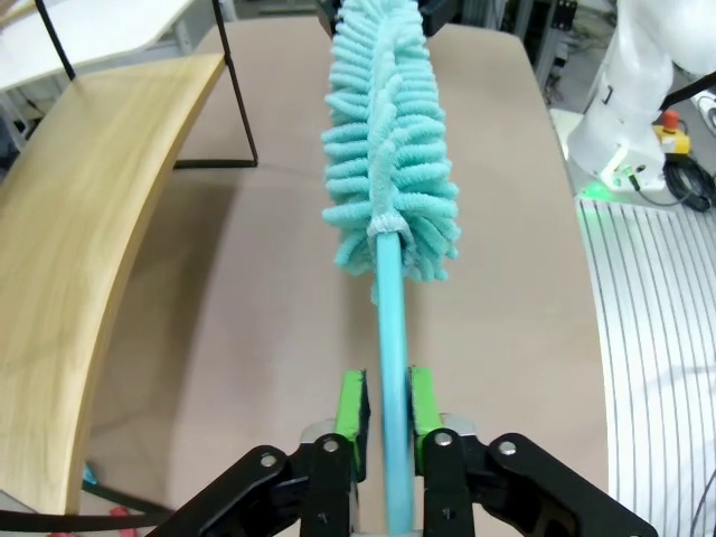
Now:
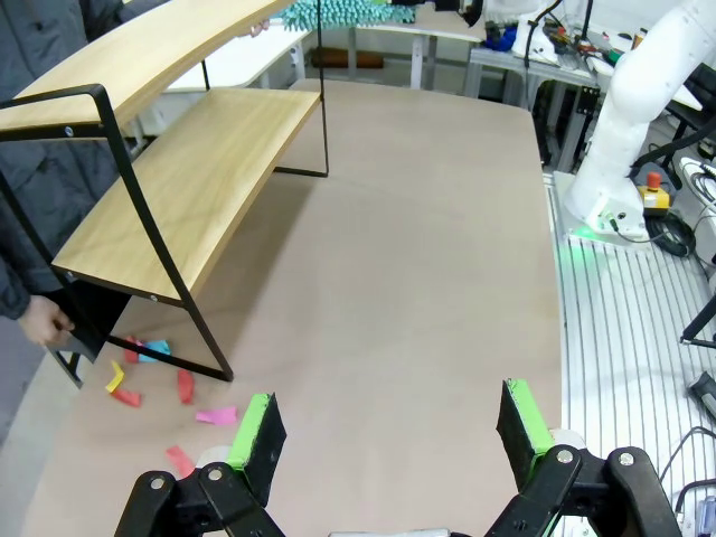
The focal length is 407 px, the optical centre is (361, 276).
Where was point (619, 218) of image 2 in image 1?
[637, 172]
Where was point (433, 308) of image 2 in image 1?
[435, 375]
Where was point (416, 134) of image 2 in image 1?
hidden
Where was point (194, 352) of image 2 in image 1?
[125, 479]
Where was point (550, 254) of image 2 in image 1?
[583, 257]
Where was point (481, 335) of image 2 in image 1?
[505, 408]
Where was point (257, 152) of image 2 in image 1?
[124, 193]
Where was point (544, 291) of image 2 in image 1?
[581, 320]
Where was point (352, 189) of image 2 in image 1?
[296, 183]
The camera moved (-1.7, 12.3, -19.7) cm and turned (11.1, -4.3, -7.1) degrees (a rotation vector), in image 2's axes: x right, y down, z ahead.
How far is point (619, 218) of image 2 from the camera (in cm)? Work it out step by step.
In image 1: (637, 172)
Lens distortion: too large to triangulate
Estimated depth ≈ 78.3 cm
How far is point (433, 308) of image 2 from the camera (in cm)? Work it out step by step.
In image 1: (435, 375)
Lens distortion: small
Corrected for the turn = (435, 375) rotated by (-11.1, 4.3, 7.1) degrees = (454, 478)
Disparity in y = 478 − 308 = 170 px
Pixels from centre = 478 − 276 = 202 px
Depth = (focal length × move down − pixels from centre × move ahead) / disparity = (407 × 12.3 − 202 × (-19.7)) / 170 = (5006.1 − (-3979.4)) / 170 = 8985.5 / 170 = 52.9 cm
